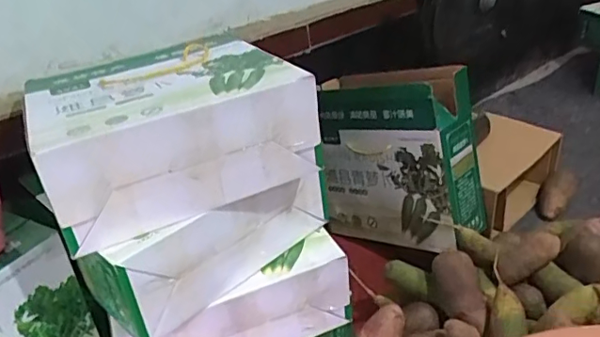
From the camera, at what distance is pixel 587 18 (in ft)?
5.567

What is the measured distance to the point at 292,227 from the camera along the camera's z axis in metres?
0.866

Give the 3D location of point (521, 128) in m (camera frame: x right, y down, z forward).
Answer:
(0.563, -0.102, 1.340)

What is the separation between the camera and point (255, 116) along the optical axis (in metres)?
0.677

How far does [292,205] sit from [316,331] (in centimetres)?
21.0

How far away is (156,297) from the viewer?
0.677m

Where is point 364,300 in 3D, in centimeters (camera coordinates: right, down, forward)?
(13.4, 27.4, 109.4)

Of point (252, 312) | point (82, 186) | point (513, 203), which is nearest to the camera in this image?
point (82, 186)

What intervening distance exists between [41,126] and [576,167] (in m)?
1.238

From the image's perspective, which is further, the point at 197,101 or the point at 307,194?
the point at 307,194

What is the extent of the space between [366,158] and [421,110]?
0.626ft

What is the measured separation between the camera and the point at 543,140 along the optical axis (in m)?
1.324

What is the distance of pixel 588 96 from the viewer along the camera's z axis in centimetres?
192.6

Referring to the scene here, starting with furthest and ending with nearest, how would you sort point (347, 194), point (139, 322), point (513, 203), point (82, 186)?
point (513, 203)
point (347, 194)
point (139, 322)
point (82, 186)

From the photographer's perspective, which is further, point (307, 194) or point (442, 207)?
point (442, 207)

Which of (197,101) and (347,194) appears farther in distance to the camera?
(347,194)

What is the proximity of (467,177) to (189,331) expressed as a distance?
2.124 ft

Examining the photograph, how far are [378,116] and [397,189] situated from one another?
0.531 ft

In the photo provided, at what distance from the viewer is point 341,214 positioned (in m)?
1.297

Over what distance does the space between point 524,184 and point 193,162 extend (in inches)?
41.33

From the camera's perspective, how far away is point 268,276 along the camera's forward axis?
0.793m

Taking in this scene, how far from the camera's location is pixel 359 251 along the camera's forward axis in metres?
1.278

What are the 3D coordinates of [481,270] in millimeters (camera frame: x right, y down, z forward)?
(360, 202, 1043)
